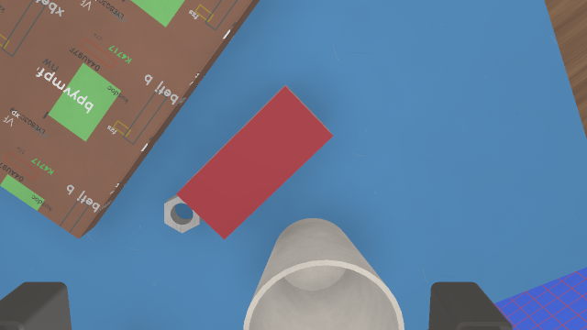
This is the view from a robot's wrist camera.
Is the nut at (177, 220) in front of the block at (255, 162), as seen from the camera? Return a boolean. False
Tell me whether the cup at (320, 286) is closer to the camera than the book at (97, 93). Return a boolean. False
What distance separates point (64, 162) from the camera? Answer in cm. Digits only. 31.4
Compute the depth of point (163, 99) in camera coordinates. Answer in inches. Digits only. 12.1
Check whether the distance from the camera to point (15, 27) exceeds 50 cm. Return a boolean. False
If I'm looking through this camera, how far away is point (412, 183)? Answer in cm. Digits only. 34.9
